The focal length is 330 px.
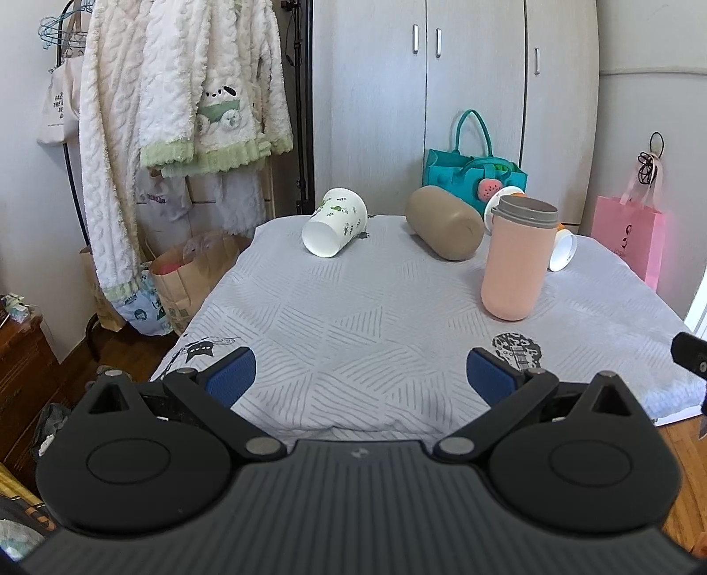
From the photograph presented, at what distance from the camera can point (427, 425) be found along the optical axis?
0.19m

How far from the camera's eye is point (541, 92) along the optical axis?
857mm

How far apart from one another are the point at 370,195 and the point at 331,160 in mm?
167

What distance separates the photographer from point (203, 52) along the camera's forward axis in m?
0.49

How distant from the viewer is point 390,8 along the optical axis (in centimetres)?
74.1

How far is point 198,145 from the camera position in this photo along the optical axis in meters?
0.61

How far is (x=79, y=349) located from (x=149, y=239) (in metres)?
0.59

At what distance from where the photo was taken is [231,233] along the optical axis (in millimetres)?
1045

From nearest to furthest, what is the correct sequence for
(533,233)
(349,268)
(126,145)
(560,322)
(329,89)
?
(533,233) → (560,322) → (349,268) → (126,145) → (329,89)

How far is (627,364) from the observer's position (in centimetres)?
22.8

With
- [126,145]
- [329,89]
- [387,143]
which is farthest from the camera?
[387,143]

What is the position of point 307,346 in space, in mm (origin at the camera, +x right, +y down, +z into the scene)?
(-42, 59, 263)

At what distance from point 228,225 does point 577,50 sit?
1383 mm

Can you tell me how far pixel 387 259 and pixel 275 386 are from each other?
0.23 meters

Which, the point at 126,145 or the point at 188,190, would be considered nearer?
the point at 126,145

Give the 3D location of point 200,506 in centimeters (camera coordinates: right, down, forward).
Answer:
(-2.7, 3.9, 4.1)

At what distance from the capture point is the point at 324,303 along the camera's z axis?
1.048ft

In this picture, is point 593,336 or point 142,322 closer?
point 593,336

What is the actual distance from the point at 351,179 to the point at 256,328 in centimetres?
80.2

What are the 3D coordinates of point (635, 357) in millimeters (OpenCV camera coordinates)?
(275, 83, 233)

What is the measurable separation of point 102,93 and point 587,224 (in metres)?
1.63

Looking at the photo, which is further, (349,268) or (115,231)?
(115,231)

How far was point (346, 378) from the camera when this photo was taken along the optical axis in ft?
0.76
